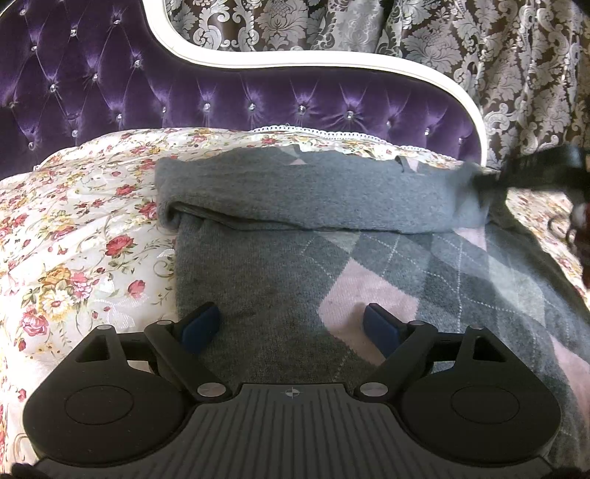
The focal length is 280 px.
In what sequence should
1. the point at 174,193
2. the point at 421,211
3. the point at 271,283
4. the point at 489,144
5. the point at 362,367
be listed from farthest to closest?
the point at 489,144 > the point at 421,211 > the point at 174,193 > the point at 271,283 > the point at 362,367

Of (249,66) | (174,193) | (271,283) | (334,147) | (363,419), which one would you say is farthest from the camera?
(249,66)

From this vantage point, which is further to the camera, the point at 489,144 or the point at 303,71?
the point at 489,144

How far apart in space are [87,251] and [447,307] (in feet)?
0.812

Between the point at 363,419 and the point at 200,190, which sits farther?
the point at 200,190

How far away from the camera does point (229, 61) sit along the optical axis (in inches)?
17.27

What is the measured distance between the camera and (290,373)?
0.342 ft

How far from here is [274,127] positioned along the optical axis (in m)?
0.471

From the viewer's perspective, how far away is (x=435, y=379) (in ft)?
0.194

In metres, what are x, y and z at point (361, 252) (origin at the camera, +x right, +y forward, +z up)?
(0.048, 0.182, -0.003)

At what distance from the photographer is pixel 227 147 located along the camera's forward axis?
14.25 inches

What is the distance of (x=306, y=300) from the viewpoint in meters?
0.141

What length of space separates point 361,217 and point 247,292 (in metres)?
0.116

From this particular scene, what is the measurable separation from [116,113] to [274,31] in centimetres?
35.4

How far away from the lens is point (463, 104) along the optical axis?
478 mm

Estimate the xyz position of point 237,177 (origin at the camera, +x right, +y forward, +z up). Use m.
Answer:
(-0.047, 0.238, 0.063)

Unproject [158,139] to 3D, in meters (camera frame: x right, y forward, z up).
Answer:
(-0.199, 0.360, 0.164)

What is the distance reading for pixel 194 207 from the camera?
181mm

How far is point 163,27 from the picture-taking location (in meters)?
0.377

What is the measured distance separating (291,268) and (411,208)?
0.454ft

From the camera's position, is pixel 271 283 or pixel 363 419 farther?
pixel 271 283

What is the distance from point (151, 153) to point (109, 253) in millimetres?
229

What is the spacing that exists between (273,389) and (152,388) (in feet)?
0.102
